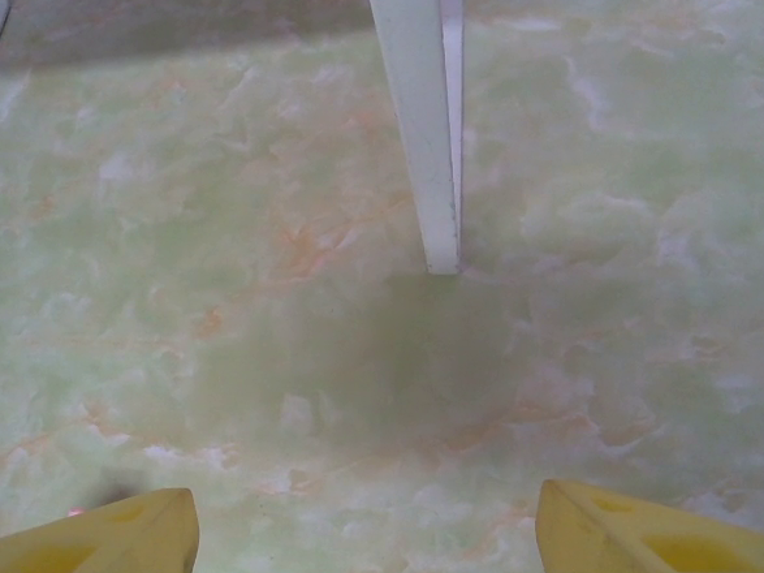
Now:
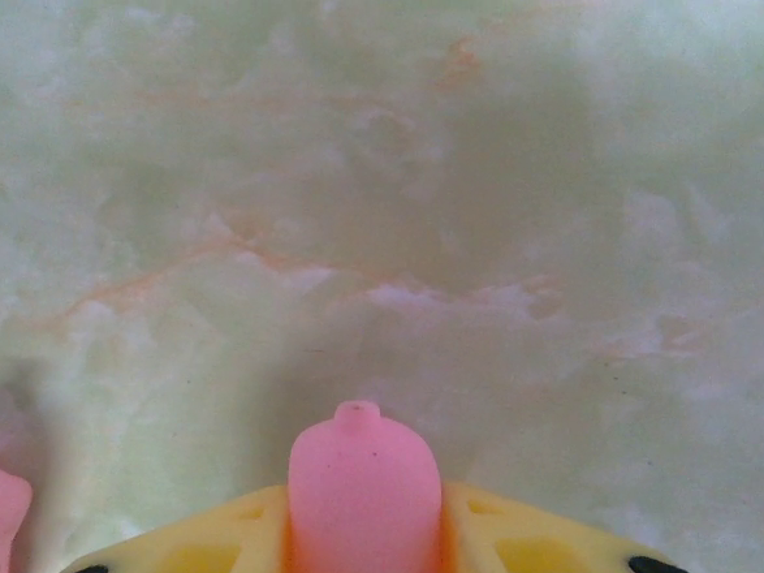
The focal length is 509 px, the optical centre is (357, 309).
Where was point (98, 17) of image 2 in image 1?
[49, 298]
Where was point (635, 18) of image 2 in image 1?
[308, 292]
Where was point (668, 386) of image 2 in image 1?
[289, 512]
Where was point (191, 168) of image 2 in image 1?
[75, 378]
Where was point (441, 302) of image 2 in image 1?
[179, 456]
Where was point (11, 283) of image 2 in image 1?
out of view
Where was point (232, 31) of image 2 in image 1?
[106, 305]
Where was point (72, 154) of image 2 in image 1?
[25, 370]
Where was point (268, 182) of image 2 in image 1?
[108, 387]
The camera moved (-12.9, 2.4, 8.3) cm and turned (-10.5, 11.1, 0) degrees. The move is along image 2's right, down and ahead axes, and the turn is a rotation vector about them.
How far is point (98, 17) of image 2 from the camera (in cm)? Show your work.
Same point in image 1: (49, 298)
Lens distortion: small
With the camera's turn undone = (49, 298) rotated by (10.5, -11.1, 0) degrees = (-116, 194)
Disparity in x = -116 - 98 = -214 px
Pixels from centre = -116 - 357 = -473 px
Depth = (focal length * move right - pixels from centre * move ahead) / disparity = (509 * (-12.9) - (-473) * 8.3) / (-214) = (-6566.1 - (-3925.9)) / (-214) = -2640.2 / (-214) = 12.3 cm
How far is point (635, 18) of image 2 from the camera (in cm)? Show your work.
Same point in image 1: (308, 292)
Lens distortion: small
With the camera's turn undone = (308, 292) rotated by (10.5, -11.1, 0) degrees = (203, 194)
Disparity in x = 203 - 635 = -432 px
Pixels from centre = 203 - 357 = -154 px
Depth = (focal length * move right - pixels from centre * move ahead) / disparity = (509 * (-12.9) - (-154) * 8.3) / (-432) = (-6566.1 - (-1278.2)) / (-432) = -5287.9 / (-432) = 12.2 cm
